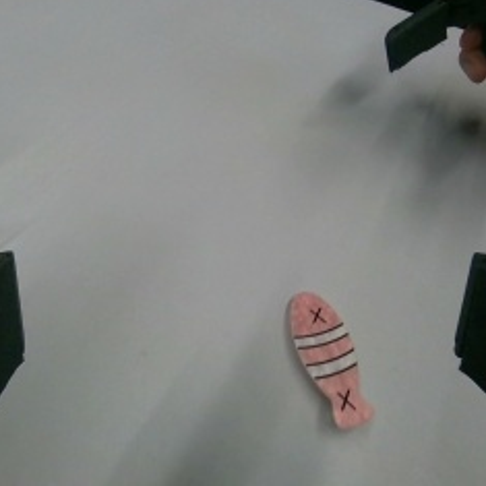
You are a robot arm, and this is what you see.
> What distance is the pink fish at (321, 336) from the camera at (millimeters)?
178mm
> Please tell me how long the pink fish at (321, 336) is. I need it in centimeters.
5.6cm
